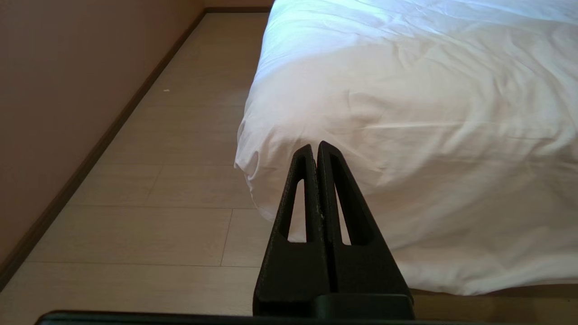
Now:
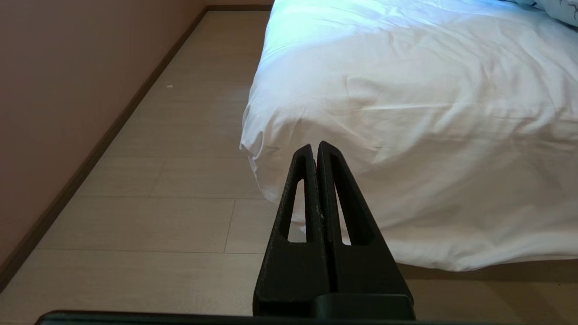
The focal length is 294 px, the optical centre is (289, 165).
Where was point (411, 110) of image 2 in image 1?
[419, 129]
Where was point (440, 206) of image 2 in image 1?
[448, 229]
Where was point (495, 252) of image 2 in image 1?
[505, 275]
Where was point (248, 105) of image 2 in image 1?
[243, 121]
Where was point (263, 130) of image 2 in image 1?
[259, 149]
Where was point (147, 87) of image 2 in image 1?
[144, 92]
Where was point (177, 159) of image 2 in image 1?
[173, 167]
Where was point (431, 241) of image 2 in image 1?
[437, 264]
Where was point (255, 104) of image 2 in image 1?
[250, 120]
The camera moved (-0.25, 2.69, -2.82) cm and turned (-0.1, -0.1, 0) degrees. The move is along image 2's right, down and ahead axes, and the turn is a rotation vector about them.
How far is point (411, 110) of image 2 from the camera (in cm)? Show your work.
Same point in image 1: (419, 129)
Lens distortion: small
Corrected for the turn = (419, 129) rotated by (0.1, 0.1, 0) degrees = (420, 128)
Disparity in y = 128 - 110 = 18 px
Pixels from centre = 128 - 165 = -37 px
Depth = (focal length * move down - pixels from centre * move ahead) / disparity = (294 * 2.69 - (-37) * (-2.82)) / 18 = (790.86 - 104.34) / 18 = 686.52 / 18 = 38.1 cm
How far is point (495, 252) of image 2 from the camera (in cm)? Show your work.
Same point in image 1: (505, 275)
Lens distortion: small
Corrected for the turn = (505, 275) rotated by (0.1, 0.1, 0) degrees = (506, 275)
Disparity in y = 275 - 252 = 23 px
Pixels from centre = 275 - 165 = 110 px
Depth = (focal length * move down - pixels from centre * move ahead) / disparity = (294 * 2.69 - 110 * (-2.82)) / 23 = (790.86 - (-310.2)) / 23 = 1101.06 / 23 = 47.9 cm
